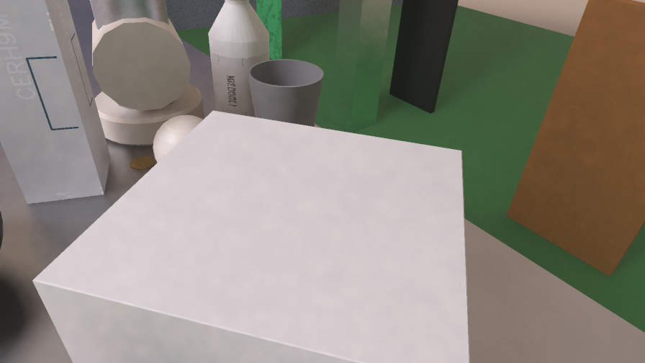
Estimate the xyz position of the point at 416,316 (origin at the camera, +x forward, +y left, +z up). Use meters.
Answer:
(0.222, -0.048, -0.070)

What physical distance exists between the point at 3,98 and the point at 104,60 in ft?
0.375

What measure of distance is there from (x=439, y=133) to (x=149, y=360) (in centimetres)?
233.6

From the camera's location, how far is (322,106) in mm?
2633

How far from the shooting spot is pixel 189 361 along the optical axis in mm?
237

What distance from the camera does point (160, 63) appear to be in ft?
1.537

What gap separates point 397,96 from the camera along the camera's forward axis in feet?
9.151

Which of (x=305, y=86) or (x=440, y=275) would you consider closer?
(x=440, y=275)

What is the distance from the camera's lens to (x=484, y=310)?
0.334 m

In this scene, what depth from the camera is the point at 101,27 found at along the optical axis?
0.458m

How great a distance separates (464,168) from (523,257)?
6.010ft

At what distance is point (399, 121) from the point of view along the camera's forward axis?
8.285 ft

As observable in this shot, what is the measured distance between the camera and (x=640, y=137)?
4.433 feet

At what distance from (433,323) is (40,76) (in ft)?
1.156

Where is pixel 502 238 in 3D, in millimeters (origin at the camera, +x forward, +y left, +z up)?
(1725, -720, -226)

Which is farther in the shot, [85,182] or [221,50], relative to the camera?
[221,50]

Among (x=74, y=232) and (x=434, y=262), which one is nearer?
(x=434, y=262)
